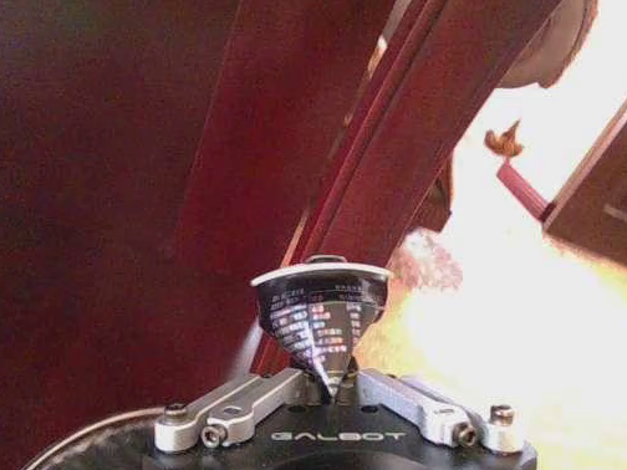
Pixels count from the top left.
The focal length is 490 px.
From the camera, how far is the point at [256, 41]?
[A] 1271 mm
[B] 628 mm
[B] 628 mm

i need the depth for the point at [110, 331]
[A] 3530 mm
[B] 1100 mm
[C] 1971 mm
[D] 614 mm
[D] 614 mm

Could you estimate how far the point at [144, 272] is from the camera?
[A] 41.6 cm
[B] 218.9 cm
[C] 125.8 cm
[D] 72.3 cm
[D] 72.3 cm

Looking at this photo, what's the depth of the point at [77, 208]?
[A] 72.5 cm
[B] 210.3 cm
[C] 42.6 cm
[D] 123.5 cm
[A] 72.5 cm

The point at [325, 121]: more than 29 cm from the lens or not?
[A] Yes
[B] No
[A] Yes

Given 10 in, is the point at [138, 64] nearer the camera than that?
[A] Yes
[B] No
[B] No

